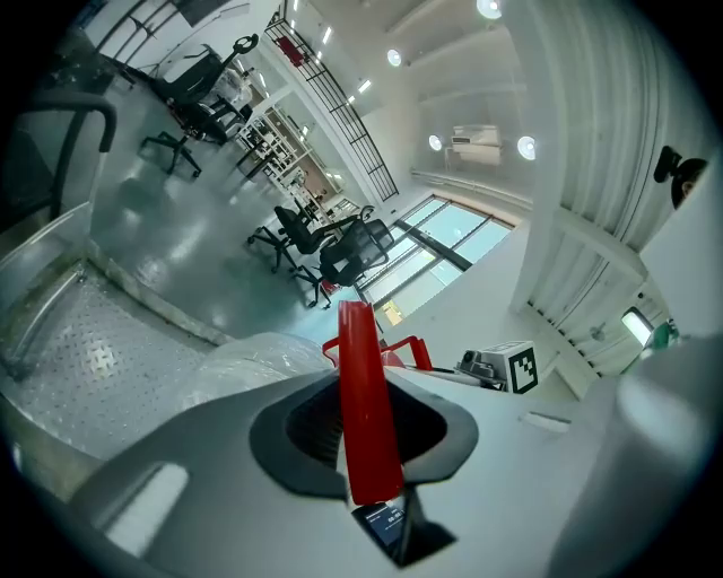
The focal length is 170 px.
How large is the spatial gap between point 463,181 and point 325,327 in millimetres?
5566

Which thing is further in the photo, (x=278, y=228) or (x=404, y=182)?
(x=404, y=182)

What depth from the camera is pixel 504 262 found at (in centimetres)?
287.5

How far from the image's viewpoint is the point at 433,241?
456.1 centimetres

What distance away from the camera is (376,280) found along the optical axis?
4.892 m

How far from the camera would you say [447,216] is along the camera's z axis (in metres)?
4.861

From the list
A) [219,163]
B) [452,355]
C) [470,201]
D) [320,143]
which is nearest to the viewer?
[219,163]

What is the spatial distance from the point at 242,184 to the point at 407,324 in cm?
387.4

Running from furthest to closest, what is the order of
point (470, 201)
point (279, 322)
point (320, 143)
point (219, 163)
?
point (320, 143) > point (470, 201) > point (219, 163) > point (279, 322)

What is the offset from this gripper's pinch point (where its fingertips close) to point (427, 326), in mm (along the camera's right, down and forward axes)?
(1280, 771, 2994)

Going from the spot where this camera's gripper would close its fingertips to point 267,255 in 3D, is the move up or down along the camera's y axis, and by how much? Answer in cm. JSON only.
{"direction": "up", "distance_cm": 34.9}

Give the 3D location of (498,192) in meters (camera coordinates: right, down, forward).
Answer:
(3.545, -2.360, 3.349)

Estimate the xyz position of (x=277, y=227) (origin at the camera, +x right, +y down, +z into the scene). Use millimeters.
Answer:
(-1297, -885, 2432)

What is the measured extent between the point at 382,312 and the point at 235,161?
4623 millimetres

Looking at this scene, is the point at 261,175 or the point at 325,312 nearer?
the point at 325,312

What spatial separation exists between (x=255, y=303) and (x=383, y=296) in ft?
12.022

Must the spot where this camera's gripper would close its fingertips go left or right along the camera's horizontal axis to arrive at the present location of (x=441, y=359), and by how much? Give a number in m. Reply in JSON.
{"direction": "right", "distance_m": 1.381}

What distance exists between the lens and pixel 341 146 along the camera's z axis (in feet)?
15.104

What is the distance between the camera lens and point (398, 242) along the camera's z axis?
17.499 feet

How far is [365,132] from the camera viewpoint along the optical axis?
15.209 ft

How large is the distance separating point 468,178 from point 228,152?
615.2 cm

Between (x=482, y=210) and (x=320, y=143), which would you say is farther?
(x=320, y=143)

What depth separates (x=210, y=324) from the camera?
0.659 m

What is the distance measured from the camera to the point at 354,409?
71 millimetres

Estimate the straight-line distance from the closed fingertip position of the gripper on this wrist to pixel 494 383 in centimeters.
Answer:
18.1

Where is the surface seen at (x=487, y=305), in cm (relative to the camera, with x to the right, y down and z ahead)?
(231.7, 39.0, 268.5)

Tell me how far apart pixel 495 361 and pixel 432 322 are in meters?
3.235
